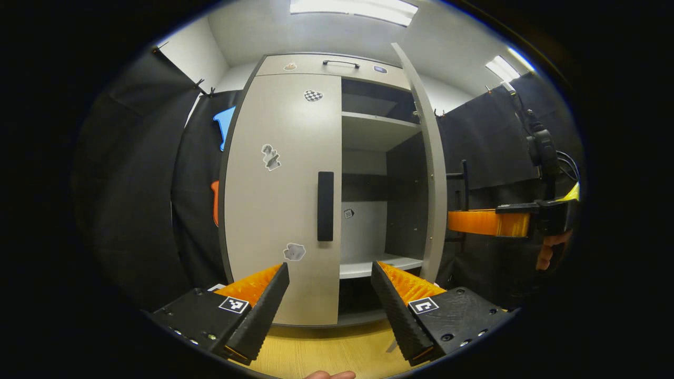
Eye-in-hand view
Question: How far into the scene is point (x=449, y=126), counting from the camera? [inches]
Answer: Close to 37.0 in.

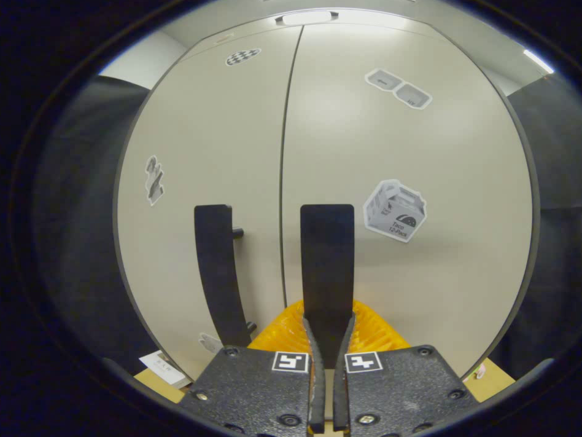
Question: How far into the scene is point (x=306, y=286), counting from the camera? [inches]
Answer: Close to 4.3 in.

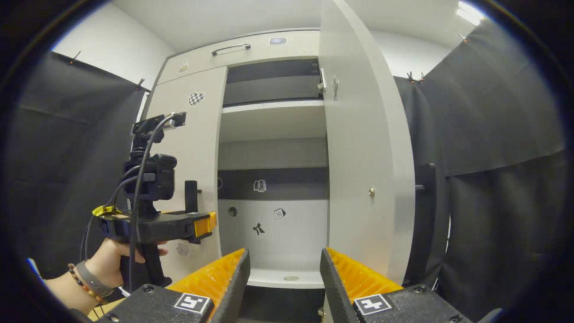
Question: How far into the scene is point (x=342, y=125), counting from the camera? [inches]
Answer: Close to 8.9 in.

